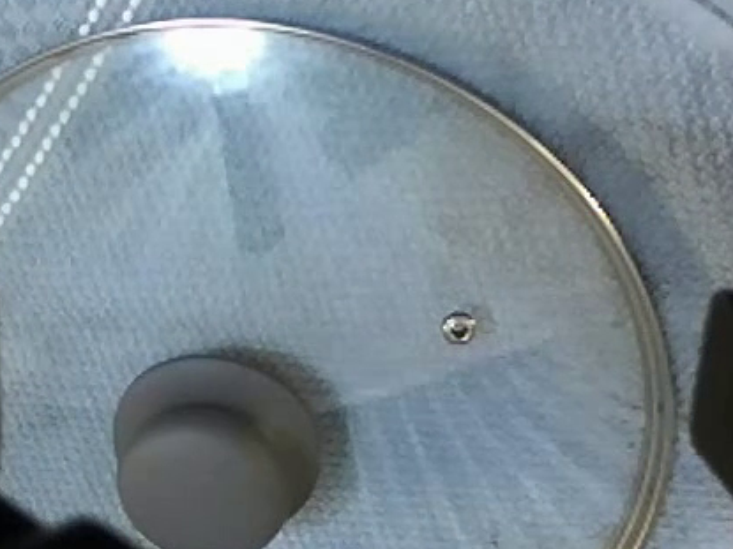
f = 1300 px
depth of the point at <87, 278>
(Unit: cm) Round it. approx. 41 cm
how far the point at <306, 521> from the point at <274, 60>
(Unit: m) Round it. approx. 0.16 m
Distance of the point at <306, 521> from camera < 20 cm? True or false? false
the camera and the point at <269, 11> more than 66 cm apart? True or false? false
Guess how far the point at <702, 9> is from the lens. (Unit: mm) approx. 360 mm
